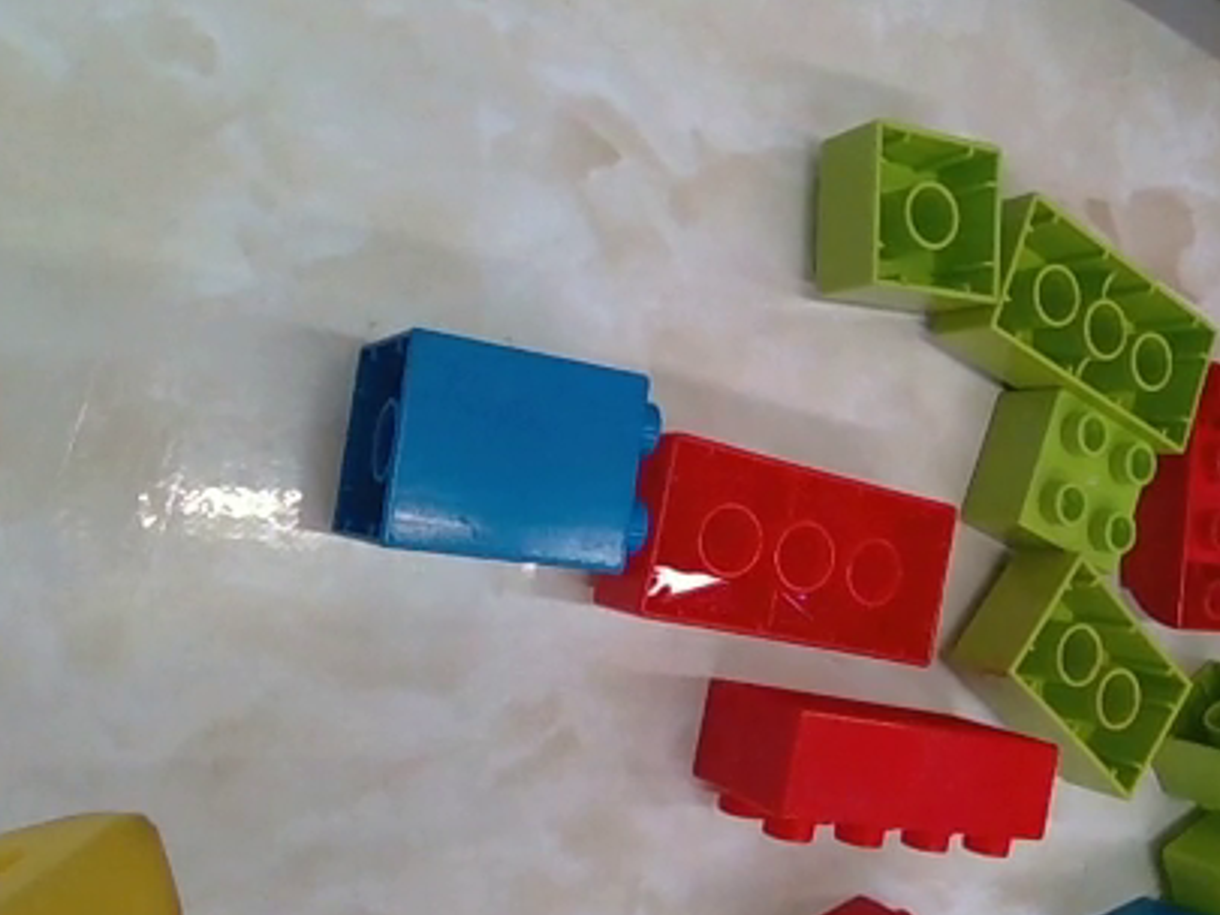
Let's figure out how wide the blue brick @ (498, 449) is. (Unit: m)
0.032
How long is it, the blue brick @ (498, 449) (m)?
0.048
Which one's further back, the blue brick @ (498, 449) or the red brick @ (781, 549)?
red brick
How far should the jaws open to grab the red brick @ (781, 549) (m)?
0.031
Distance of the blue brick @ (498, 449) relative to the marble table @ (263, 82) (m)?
0.073
